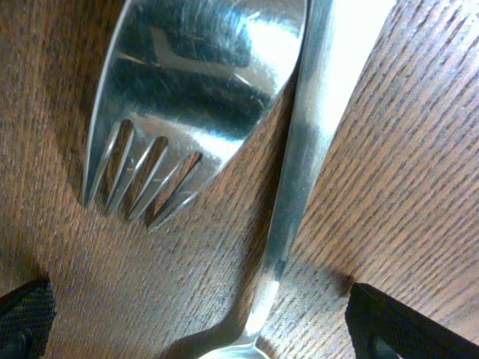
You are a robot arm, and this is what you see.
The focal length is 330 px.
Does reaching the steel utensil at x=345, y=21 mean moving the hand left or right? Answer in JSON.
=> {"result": "right"}
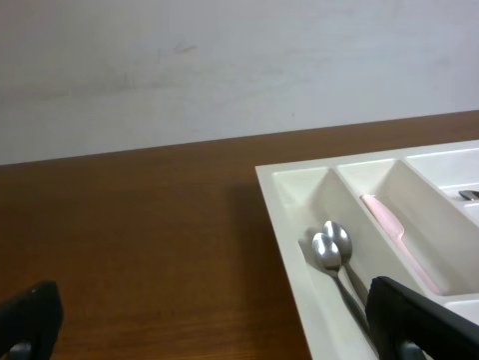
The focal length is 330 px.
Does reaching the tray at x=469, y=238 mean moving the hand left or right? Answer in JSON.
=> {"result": "right"}
